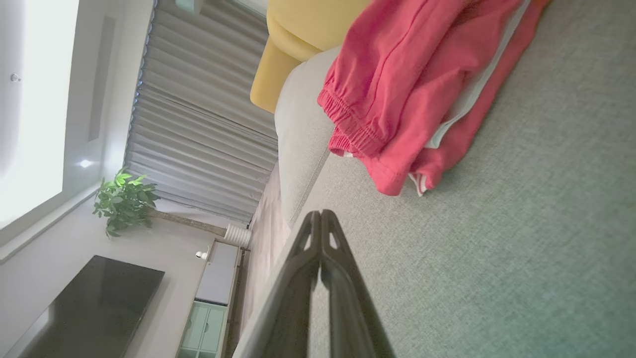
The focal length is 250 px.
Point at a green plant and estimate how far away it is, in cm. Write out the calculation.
Position in the image: (124, 198)
Edge pixels: (94, 209), (153, 192)
Size in the image = √((153 − 94)² + (209 − 192)²) = 61 px
Physical size ≈ 69.8 cm
Depth = focal length × physical size ÷ size in the image = 250 × 69.8 ÷ 61 = 286.1 cm
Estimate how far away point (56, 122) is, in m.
2.423
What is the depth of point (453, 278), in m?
0.138
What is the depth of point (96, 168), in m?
3.419
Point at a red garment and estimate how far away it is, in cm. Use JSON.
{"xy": [420, 44], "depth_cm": 14.5}
